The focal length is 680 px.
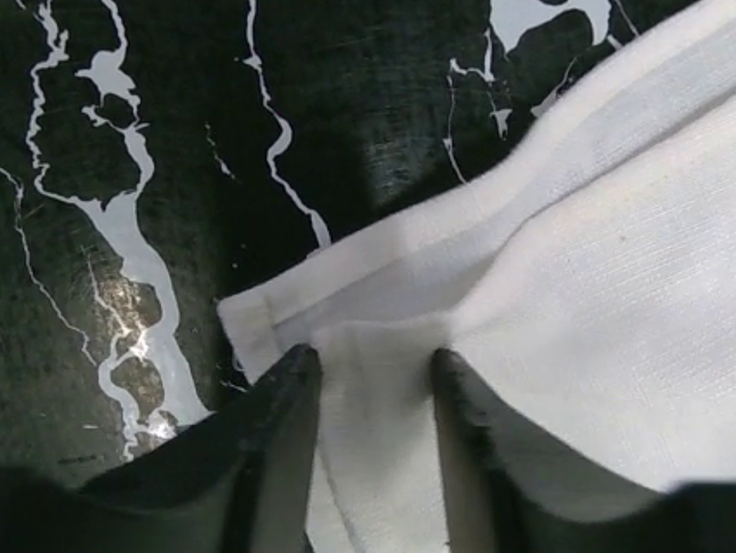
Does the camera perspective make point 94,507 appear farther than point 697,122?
No

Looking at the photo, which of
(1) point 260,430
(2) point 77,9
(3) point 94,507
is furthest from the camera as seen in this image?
(2) point 77,9

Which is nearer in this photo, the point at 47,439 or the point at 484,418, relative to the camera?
the point at 484,418

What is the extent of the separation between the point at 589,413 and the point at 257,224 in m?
0.089

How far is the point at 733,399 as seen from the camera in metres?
0.163

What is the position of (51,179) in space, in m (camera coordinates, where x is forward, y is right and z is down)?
(0.139, -0.065, -0.020)

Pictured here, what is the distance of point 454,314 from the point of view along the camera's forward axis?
0.493 feet

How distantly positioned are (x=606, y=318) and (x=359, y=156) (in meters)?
0.068

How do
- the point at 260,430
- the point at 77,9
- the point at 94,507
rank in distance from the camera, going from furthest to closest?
the point at 77,9 > the point at 260,430 > the point at 94,507

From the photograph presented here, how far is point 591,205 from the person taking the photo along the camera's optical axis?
0.150 meters

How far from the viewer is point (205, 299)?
14.7 centimetres

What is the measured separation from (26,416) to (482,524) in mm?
105

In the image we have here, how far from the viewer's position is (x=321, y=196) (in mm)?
147

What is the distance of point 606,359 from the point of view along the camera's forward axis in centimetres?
15.7

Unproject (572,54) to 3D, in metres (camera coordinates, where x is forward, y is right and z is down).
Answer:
(0.148, 0.045, -0.049)

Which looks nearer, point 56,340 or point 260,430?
point 260,430

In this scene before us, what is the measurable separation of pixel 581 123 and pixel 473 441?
0.082 m

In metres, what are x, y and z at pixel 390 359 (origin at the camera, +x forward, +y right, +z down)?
(0.151, 0.005, 0.019)

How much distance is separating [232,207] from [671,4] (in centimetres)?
10.7

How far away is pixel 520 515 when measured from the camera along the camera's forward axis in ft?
0.229

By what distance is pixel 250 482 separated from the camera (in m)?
0.086

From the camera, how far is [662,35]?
14.7 cm

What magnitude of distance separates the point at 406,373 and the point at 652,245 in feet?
0.209
